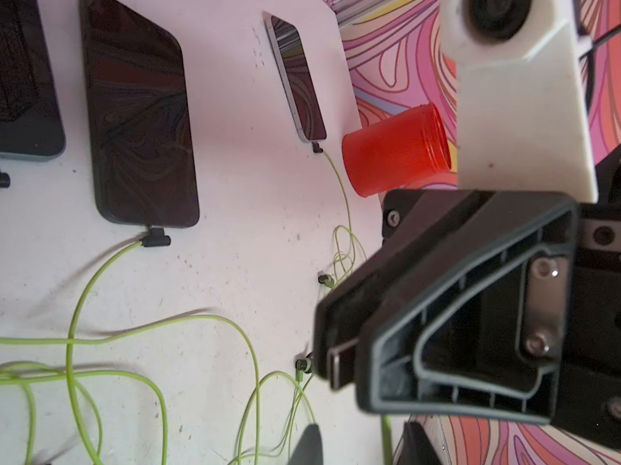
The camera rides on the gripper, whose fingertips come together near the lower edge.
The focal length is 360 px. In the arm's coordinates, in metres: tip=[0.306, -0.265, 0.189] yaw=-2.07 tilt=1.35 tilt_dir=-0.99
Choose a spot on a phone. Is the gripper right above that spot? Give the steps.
Phone: pixel (140, 138)
Where the gripper would land: (4, 462)
Offset right in the image ≈ -0.006 m (measured parallel to the ground, though from here the point appears right of the landing spot)
Offset up in the image ≈ 0.180 m
Image right, in the arm's axes = (cos(yaw), sin(yaw)) = (cos(-2.07), sin(-2.07)) = (-0.479, -0.878)
Image up, in the arm's axes = (-sin(yaw), cos(yaw)) = (0.878, -0.479)
Move = offset right × image right + offset up × image up = -0.006 × (-0.479, -0.878) + 0.180 × (0.878, -0.479) = (0.161, -0.081) m
Target = tip + move = (0.306, -0.265) + (0.161, -0.081) = (0.467, -0.346) m
Length of the move = √(0.161² + (-0.081)²) = 0.180 m
Lined up (within 0.02 m)? 0.180 ≥ 0.02, so no
